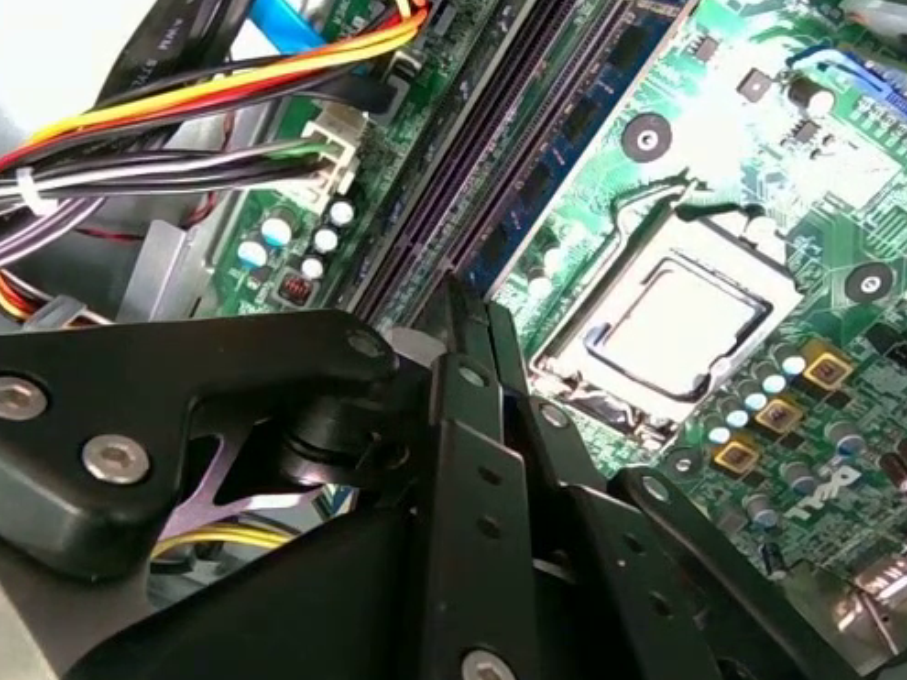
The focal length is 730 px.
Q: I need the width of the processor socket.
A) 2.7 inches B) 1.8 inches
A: A
